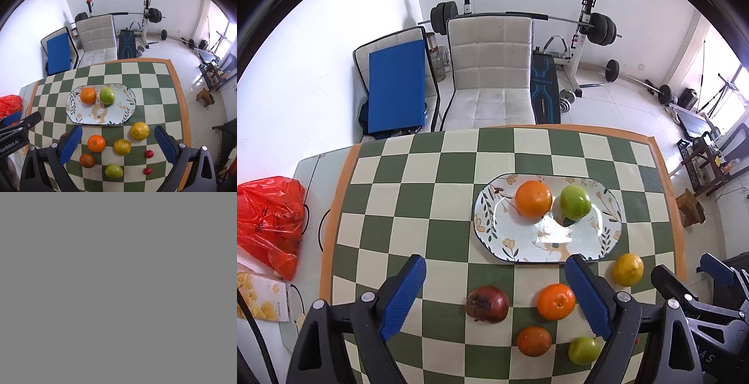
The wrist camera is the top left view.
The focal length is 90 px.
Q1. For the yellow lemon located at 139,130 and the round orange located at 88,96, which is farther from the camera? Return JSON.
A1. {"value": "round orange"}

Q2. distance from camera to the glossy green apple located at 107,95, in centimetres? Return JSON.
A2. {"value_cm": 30.6}

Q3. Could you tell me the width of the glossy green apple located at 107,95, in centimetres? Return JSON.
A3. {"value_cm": 5.5}

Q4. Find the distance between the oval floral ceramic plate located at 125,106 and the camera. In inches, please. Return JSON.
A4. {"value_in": 13.2}

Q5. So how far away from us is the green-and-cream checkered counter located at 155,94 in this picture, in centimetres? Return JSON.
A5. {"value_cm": 35.4}

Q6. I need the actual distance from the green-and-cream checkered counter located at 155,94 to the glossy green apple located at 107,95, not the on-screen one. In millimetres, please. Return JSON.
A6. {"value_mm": 195}

